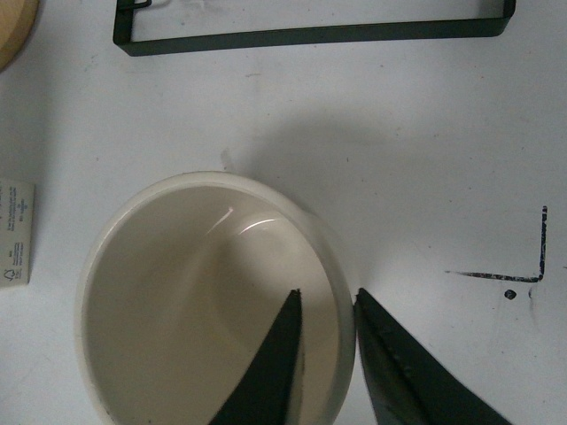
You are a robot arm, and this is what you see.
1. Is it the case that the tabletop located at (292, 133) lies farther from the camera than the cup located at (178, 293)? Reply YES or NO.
YES
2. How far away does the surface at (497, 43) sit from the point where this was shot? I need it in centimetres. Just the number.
17.7
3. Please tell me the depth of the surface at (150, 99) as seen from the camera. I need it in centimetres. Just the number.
22.4
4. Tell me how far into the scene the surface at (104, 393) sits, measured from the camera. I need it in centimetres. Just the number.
11.0
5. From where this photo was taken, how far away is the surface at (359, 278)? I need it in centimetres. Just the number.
18.1
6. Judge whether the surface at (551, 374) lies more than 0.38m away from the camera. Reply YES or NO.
NO
